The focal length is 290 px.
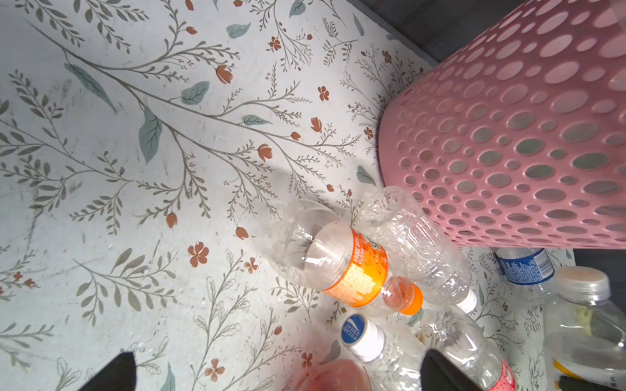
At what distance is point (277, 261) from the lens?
0.23 m

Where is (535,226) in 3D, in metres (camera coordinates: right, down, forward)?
(0.186, 0.025, 0.272)

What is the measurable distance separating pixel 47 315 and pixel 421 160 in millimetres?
324

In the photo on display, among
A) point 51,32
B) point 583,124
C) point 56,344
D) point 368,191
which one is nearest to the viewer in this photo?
point 56,344

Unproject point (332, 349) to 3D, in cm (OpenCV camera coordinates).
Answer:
(1.7, 13.3, 27.3)

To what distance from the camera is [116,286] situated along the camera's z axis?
0.17 metres

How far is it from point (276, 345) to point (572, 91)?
0.887 feet

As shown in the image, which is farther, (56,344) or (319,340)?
(319,340)

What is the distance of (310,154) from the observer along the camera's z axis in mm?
301

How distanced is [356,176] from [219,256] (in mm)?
179

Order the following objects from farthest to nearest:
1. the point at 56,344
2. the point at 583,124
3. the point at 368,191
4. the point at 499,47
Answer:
1. the point at 368,191
2. the point at 499,47
3. the point at 583,124
4. the point at 56,344

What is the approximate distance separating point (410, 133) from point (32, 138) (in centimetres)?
32.0

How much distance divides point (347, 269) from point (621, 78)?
197 millimetres

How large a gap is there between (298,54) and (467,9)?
296 millimetres

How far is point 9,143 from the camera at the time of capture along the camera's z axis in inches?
6.08

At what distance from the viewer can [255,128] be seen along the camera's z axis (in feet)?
0.87

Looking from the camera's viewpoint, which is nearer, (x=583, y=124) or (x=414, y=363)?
(x=583, y=124)

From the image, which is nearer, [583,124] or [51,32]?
[51,32]

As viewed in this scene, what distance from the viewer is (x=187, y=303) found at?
0.20 m

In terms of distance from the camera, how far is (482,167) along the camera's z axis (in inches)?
10.63

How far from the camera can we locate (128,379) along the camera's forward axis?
82 mm

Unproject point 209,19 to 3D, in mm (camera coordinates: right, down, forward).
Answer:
(-94, -148, 257)

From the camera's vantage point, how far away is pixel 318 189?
0.30 meters
